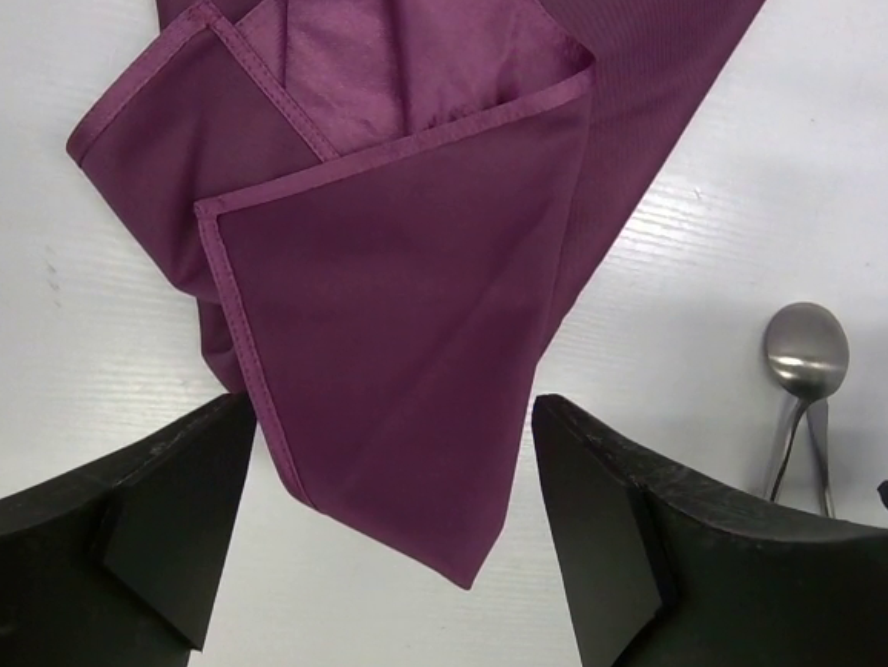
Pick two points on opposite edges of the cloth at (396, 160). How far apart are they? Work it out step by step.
Physical size ≈ 20.7 cm
Edge pixels: (158, 40), (599, 262)
Size in pixels = sqrt((599 - 158)^2 + (262 - 40)^2) = 494 px
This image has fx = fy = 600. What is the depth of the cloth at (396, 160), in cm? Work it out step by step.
Depth = focal length * physical size / size in pixels = 600 * 20.7 / 494 = 25.1 cm
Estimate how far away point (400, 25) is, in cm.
25.2
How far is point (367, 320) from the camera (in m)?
0.251
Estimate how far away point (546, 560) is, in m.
0.330
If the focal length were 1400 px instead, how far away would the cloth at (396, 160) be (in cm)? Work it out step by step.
Depth = focal length * physical size / size in pixels = 1400 * 20.7 / 494 = 58.7 cm
